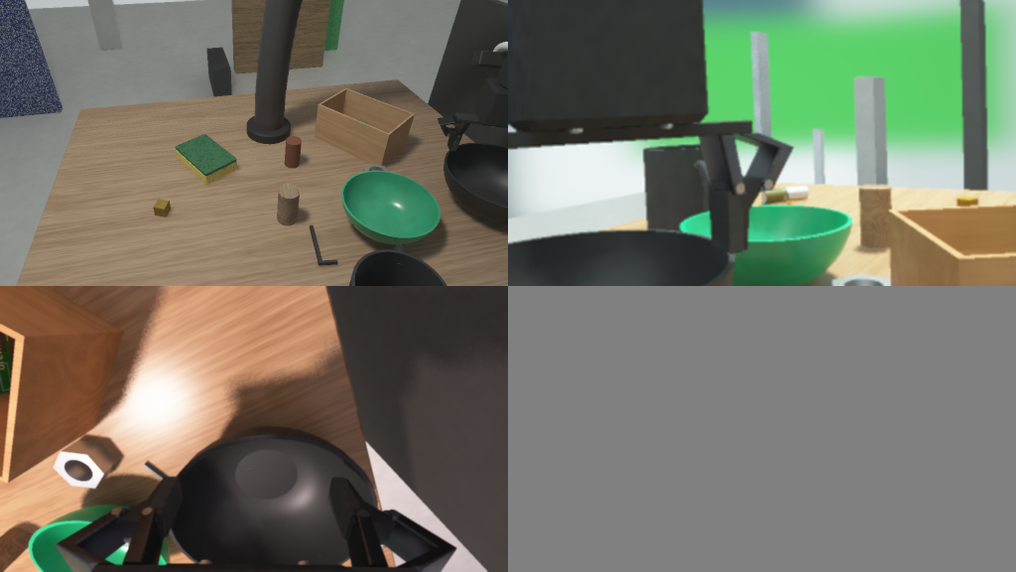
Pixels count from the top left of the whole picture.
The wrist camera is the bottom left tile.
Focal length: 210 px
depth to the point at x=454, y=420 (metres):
0.251
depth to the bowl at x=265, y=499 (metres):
0.223
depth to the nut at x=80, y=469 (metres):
0.202
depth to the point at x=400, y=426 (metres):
0.387
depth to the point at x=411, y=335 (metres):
0.267
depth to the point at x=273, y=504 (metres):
0.224
